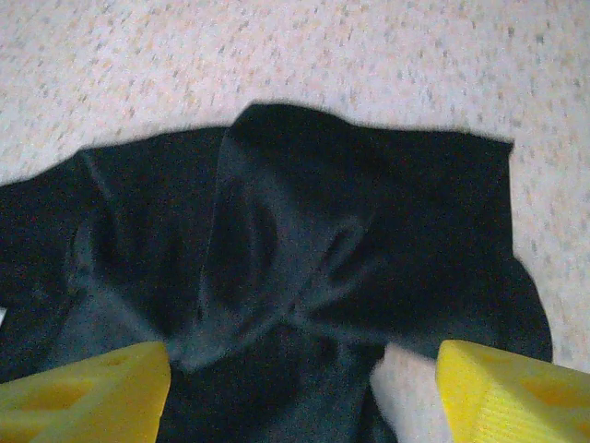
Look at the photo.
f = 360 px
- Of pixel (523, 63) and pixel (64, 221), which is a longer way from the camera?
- Pixel (64, 221)
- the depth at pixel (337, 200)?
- 6.1 inches
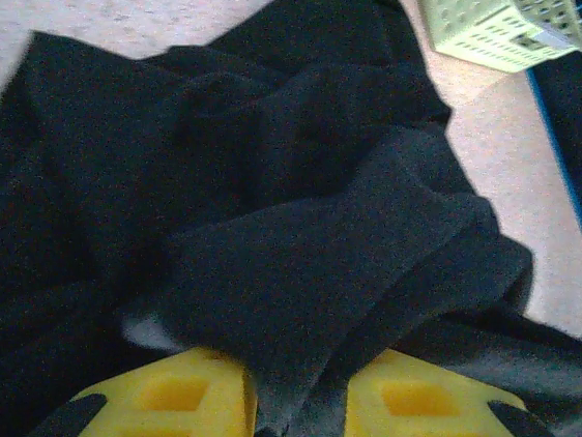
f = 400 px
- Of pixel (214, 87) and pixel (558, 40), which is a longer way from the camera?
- Pixel (558, 40)
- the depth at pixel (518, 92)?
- 20.7 inches
